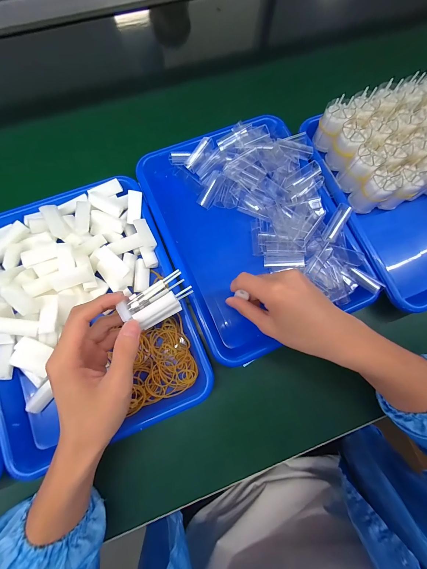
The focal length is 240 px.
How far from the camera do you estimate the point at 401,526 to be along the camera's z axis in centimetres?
23.6

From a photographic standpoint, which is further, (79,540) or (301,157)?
(301,157)

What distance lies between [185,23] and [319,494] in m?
1.924

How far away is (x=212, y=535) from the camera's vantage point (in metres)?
0.353

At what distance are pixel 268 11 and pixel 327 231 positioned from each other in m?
1.328

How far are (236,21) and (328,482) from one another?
6.893 ft

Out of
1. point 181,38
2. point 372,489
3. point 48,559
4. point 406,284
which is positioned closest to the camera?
point 48,559

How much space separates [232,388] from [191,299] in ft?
0.485

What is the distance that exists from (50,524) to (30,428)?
0.382 ft

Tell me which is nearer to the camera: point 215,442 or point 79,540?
point 79,540

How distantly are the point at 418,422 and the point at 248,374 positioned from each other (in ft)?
0.649

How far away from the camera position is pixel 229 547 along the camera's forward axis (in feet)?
1.034

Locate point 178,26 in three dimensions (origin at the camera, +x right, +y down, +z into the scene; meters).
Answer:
(-0.186, -1.355, 1.245)

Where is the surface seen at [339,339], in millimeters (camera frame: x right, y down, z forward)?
(129, 56, 241)

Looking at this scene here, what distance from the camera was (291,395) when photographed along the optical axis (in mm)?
332

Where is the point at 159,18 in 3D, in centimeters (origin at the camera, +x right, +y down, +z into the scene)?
(-27.2, -134.6, 119.6)

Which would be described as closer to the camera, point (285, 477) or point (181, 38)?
point (285, 477)

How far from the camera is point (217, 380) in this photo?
344 mm

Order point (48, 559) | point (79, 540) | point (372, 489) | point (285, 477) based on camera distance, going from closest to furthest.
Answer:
1. point (48, 559)
2. point (79, 540)
3. point (372, 489)
4. point (285, 477)

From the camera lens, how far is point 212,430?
317 mm

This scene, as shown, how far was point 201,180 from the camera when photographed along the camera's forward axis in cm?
36.5

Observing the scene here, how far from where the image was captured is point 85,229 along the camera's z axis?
316 millimetres

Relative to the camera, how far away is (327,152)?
1.251 feet
